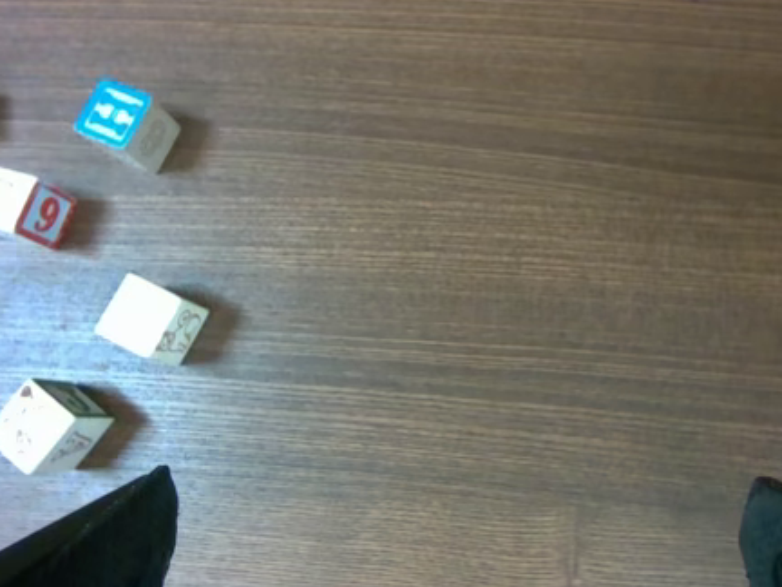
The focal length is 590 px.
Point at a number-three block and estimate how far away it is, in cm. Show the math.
Position in the image: (17, 207)
Endpoints: (9, 232), (26, 175)
Size in the image = √((26 - 9)² + (232 - 175)²) = 59 px
True size ≈ 2.9 cm
Depth = focal length · true size / size in the image = 590 · 2.9 / 59 = 29.0 cm
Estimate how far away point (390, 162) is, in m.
0.309
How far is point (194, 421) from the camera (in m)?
0.279
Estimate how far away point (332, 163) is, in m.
0.309
